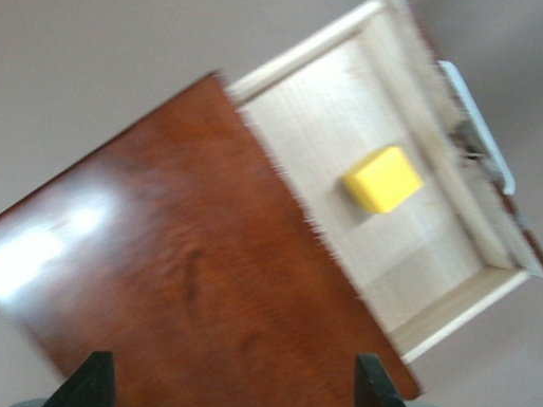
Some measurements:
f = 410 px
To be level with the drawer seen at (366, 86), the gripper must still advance 12.0 in.
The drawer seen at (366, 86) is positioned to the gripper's right.
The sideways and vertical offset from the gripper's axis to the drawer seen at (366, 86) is 5.0 in right and 7.3 in up.
